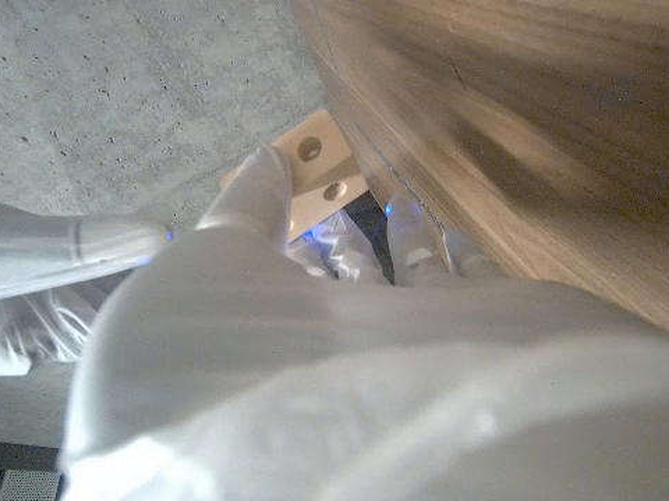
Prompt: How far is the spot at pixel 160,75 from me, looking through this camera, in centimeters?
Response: 67.8

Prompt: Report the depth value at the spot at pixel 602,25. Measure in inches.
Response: 3.8

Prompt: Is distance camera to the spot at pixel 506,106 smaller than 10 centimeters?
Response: No

